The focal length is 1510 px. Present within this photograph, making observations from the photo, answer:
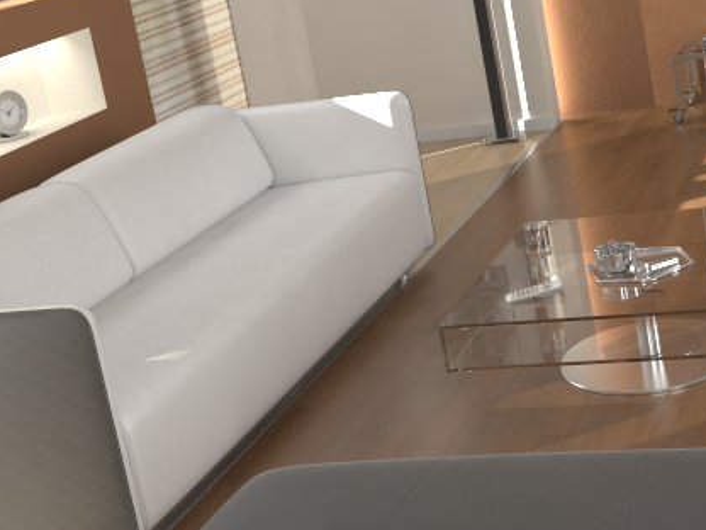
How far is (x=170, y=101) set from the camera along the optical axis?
644 cm

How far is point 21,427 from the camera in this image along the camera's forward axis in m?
3.65

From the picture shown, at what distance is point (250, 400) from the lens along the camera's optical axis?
418 centimetres

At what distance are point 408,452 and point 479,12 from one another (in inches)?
142

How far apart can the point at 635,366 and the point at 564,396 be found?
0.24m

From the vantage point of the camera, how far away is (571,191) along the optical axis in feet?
20.4

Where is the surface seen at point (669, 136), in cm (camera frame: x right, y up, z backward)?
(145, 58, -680)

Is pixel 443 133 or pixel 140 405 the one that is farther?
pixel 443 133

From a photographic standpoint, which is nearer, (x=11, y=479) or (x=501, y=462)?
(x=501, y=462)

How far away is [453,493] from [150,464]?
1.05 m

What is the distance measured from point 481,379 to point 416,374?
232mm

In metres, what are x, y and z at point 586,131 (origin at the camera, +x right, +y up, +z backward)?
(1.13, 0.64, -7.23)

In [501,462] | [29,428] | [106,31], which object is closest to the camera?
[501,462]

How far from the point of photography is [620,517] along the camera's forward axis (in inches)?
105

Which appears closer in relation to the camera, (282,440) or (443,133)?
(282,440)

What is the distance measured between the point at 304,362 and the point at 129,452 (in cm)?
94

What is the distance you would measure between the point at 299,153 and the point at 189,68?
3.90ft

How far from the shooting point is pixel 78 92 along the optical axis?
19.2 ft

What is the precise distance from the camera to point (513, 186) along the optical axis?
6485 millimetres

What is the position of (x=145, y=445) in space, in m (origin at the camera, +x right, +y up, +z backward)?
(-0.49, -0.42, -3.69)

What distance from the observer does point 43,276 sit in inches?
172

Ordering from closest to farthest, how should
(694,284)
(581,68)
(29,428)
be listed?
1. (29,428)
2. (694,284)
3. (581,68)

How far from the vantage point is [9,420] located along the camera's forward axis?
3660 millimetres
